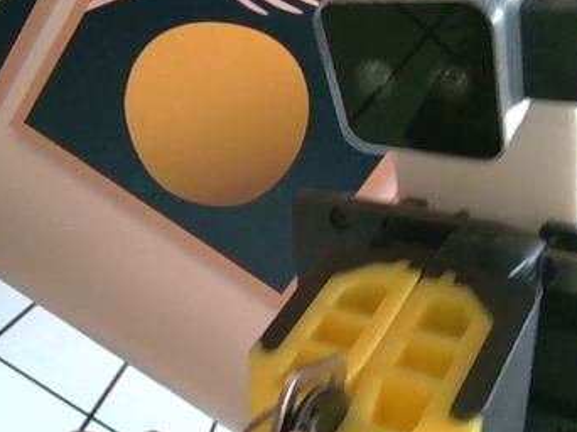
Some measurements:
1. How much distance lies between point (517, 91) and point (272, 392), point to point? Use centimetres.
8.3 centimetres.
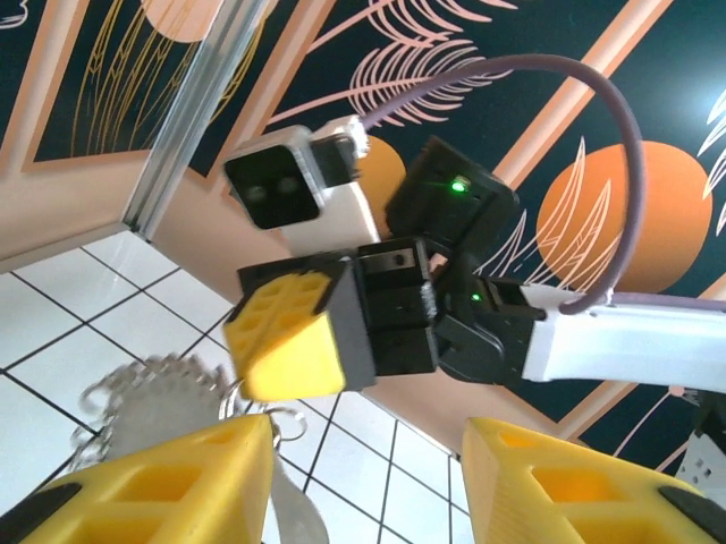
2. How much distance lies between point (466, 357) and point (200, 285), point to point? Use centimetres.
48.8 centimetres.
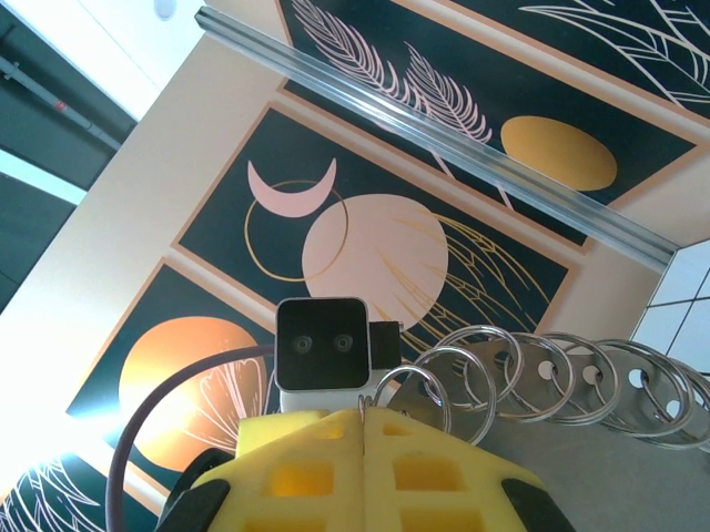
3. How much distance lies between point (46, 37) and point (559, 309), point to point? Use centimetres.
218.5 centimetres.
